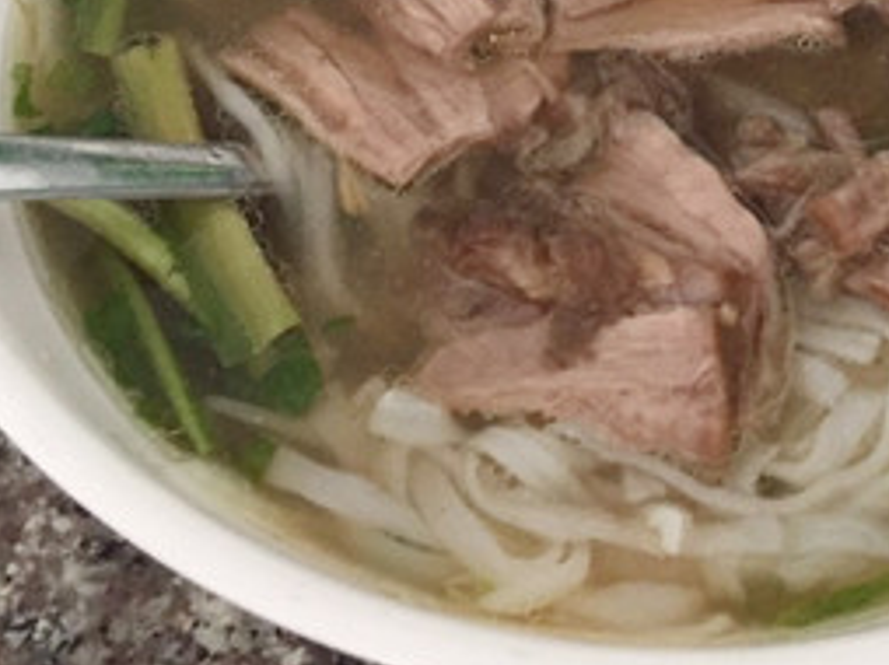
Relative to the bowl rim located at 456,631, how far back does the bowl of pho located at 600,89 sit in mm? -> by 78 millimetres
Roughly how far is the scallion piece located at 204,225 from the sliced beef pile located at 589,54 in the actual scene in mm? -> Around 57 millimetres, point to point.
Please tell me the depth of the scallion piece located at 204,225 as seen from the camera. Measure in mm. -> Looks like 309 millimetres.
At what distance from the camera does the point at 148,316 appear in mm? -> 300 millimetres from the camera.
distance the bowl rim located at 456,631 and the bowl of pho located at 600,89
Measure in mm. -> It comes to 95 millimetres.
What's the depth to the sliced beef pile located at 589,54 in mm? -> Its depth is about 334 millimetres.
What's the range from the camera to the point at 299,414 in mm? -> 300 millimetres, roughly.
